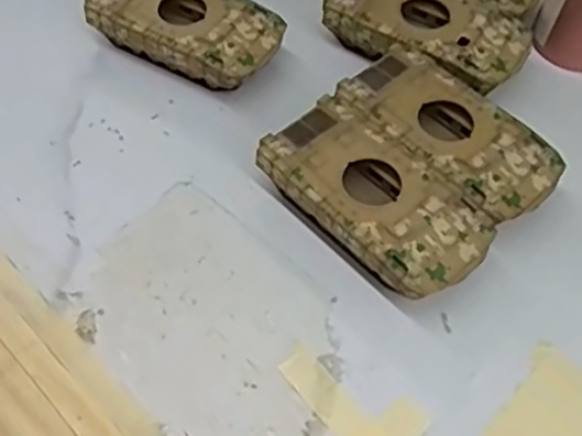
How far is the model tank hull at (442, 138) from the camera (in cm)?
32.3
